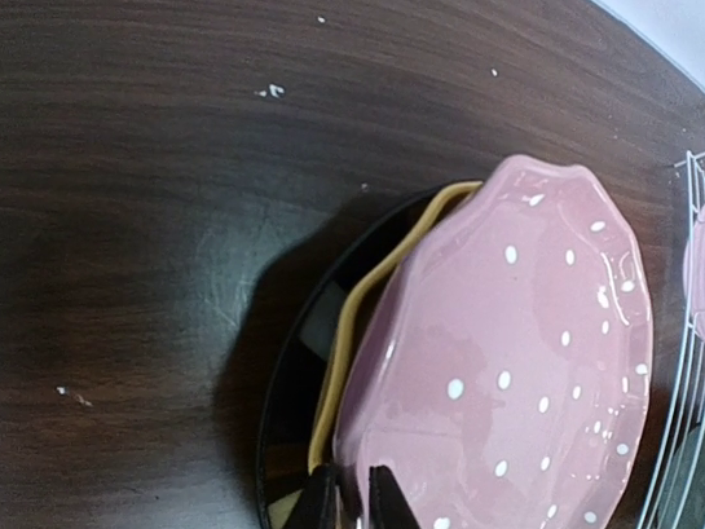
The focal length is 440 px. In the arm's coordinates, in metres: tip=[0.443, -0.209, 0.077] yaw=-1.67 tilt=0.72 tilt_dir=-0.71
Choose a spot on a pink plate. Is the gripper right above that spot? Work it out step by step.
Pink plate: at (497, 388)
Going straight down, the gripper lands at: (353, 484)
Error right in the picture ~ 0.067 m
Error up in the picture ~ 0.015 m
Picture right, in the arm's axes = (cos(yaw), sin(yaw)) = (cos(-1.67), sin(-1.67)) = (-0.099, -0.995)
Picture up, in the arm's axes = (-sin(yaw), cos(yaw)) = (0.995, -0.099)
Move = error right * picture right + error up * picture up = 0.067 * (-0.099, -0.995) + 0.015 * (0.995, -0.099) = (0.008, -0.068) m
Goal = tip + move = (0.443, -0.209) + (0.008, -0.068) = (0.451, -0.277) m
Length of the move = sqrt(0.008**2 + (-0.068)**2) = 0.068 m
Lined up (within 0.02 m)? 0.068 >= 0.02, so no
